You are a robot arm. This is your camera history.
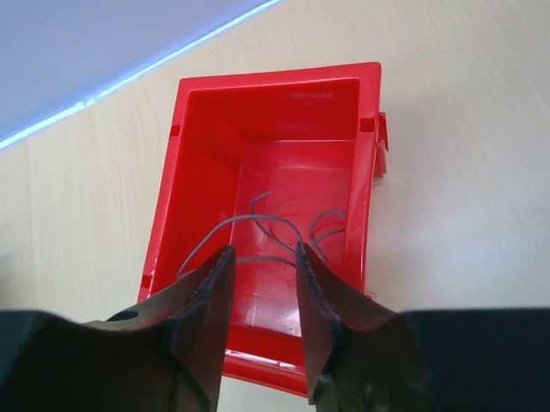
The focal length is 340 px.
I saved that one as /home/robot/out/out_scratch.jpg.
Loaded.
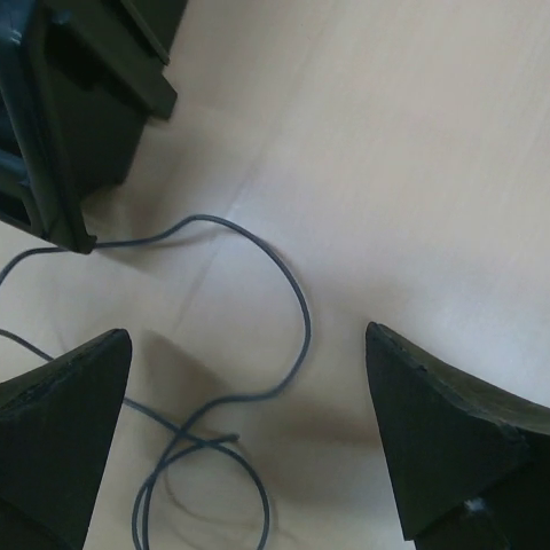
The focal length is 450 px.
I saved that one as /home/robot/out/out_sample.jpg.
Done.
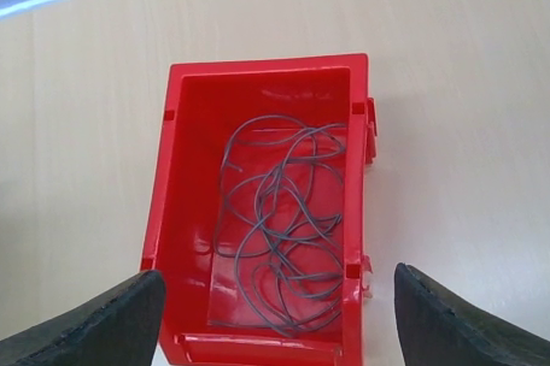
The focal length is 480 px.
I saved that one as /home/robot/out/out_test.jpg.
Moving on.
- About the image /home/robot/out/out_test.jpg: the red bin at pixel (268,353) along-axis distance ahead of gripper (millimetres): 32
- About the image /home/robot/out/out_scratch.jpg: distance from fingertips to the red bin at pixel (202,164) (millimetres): 94
